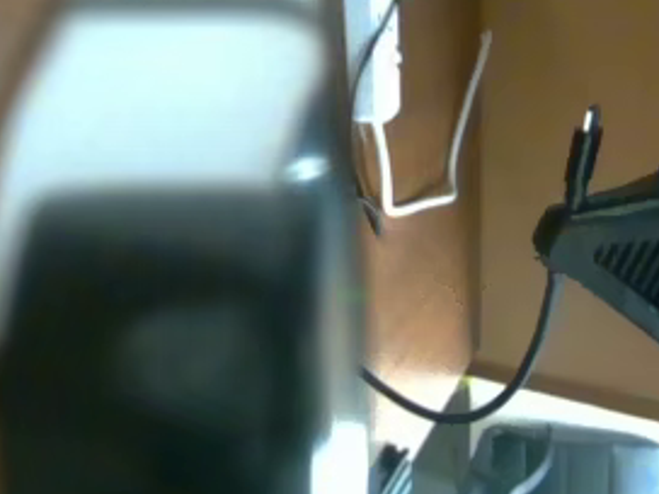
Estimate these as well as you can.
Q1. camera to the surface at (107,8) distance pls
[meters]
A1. 0.367 meters

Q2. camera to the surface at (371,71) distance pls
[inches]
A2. 24.0 inches

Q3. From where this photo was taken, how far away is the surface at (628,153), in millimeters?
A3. 936 millimeters

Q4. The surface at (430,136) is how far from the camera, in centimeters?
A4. 81.6 centimeters

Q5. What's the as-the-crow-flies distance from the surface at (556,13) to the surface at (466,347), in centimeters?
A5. 42.8 centimeters

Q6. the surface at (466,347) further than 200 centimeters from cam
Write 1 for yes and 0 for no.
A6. 0

